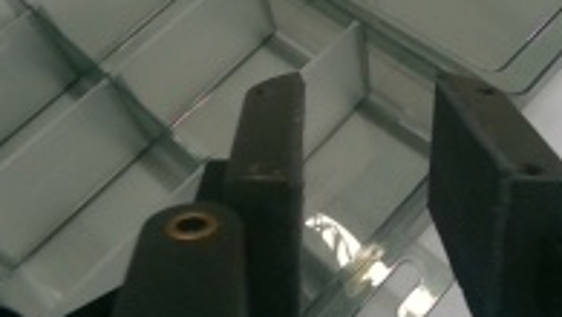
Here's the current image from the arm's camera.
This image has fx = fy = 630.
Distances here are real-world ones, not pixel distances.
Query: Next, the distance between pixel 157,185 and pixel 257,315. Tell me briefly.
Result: Around 149 millimetres, point to point.
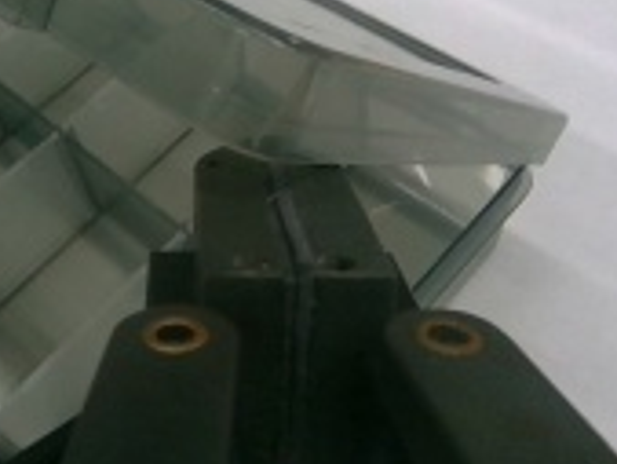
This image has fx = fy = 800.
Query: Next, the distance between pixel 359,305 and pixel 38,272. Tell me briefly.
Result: Around 168 millimetres, point to point.
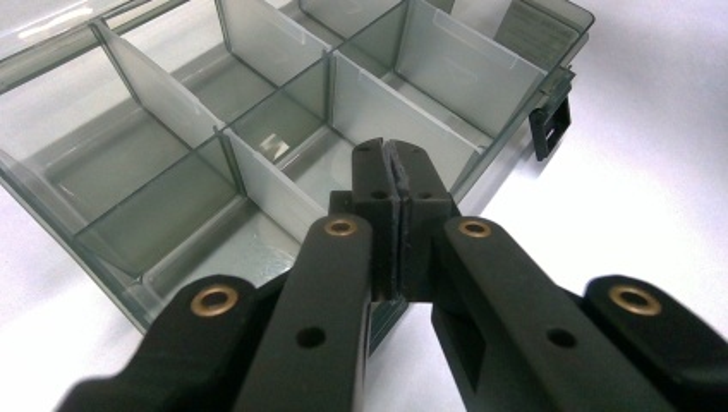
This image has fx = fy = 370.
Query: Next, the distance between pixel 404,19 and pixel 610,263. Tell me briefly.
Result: Around 132 millimetres, point to point.
